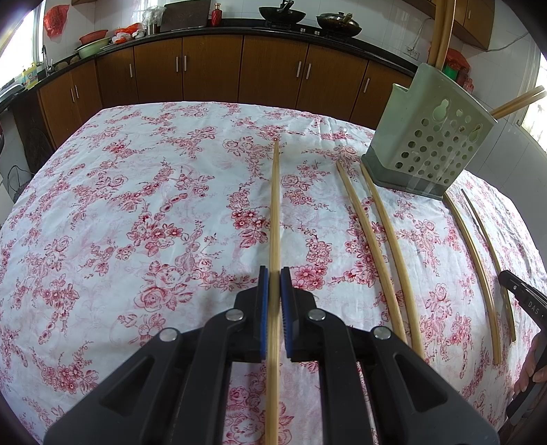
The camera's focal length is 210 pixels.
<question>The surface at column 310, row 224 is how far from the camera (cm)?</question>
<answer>16 centimeters</answer>
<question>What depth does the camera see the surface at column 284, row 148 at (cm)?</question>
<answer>22 centimeters</answer>
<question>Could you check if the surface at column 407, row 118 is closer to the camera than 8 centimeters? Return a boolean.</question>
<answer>False</answer>
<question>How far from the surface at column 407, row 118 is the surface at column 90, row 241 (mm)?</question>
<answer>288 millimeters</answer>
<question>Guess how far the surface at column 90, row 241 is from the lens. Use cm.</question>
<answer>12 centimeters</answer>
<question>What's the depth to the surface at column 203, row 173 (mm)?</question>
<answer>179 millimeters</answer>
